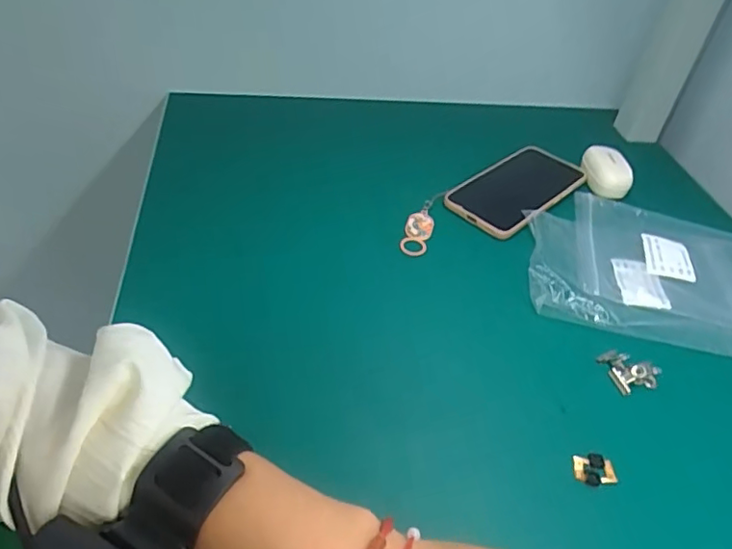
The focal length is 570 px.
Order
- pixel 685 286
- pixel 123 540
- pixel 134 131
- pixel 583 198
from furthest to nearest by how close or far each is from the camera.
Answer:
pixel 134 131 > pixel 583 198 > pixel 685 286 > pixel 123 540

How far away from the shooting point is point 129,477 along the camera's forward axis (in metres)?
0.25

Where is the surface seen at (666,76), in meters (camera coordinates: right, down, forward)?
(0.356, -0.235, 0.674)

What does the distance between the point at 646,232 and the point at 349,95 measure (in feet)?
1.19

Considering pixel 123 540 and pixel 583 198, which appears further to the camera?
pixel 583 198

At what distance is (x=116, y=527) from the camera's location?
24.0 centimetres

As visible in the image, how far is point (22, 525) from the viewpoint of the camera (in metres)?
0.24

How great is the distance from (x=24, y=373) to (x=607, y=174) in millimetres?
546

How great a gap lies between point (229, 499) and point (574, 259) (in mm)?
386

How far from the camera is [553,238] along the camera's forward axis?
1.753ft

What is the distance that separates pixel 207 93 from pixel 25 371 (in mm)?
478

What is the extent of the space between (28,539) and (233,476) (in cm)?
8.8

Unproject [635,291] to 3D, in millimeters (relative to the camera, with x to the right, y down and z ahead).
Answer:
(233, 15, 492)

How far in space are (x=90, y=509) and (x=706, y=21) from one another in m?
0.74

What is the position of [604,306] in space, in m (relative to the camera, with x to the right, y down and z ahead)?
(0.197, 0.027, 0.470)

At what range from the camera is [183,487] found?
0.24 meters

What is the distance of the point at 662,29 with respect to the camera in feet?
2.13

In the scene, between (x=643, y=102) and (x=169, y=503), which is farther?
(x=643, y=102)

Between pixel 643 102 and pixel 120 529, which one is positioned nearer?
pixel 120 529

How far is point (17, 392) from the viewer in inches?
9.93

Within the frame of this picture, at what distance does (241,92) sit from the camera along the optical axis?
65.7 centimetres

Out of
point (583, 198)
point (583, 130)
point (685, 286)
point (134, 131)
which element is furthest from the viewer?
point (583, 130)

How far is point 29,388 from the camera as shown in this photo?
259mm
